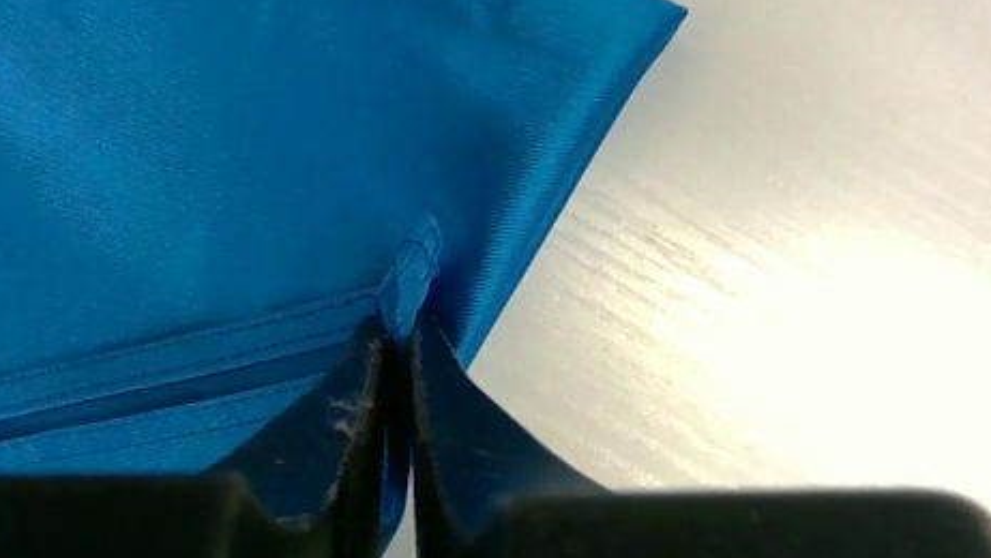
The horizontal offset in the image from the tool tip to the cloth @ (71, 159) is 66 millimeters to the left.
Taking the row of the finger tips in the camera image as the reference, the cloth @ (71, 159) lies above it.
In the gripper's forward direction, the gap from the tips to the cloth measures 40 millimeters.
